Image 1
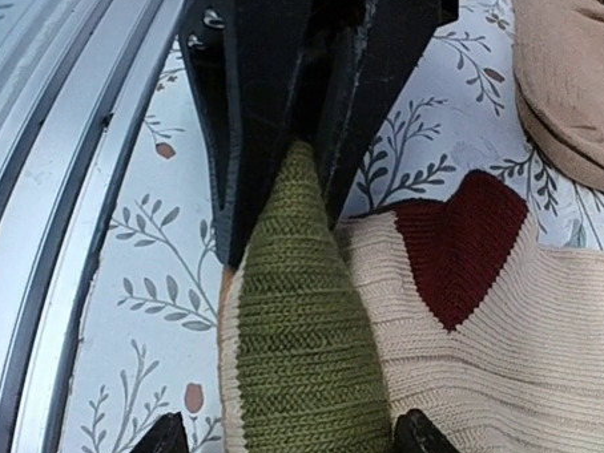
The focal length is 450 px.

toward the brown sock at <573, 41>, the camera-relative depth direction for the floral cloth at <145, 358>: farther
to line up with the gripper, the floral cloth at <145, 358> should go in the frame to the right.
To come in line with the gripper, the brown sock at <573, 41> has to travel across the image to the left.
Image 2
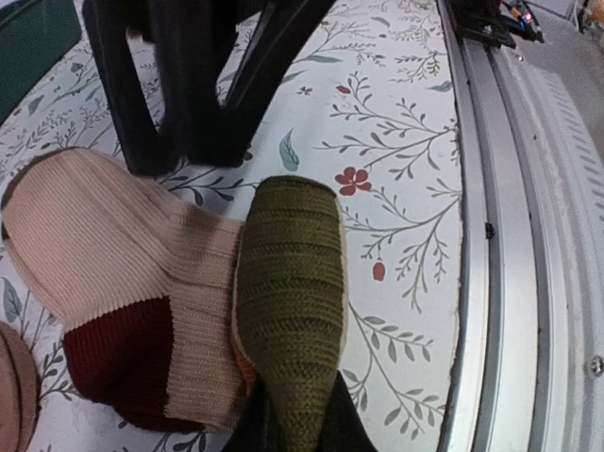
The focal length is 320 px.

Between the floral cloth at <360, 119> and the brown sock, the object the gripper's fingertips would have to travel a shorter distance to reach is the brown sock.
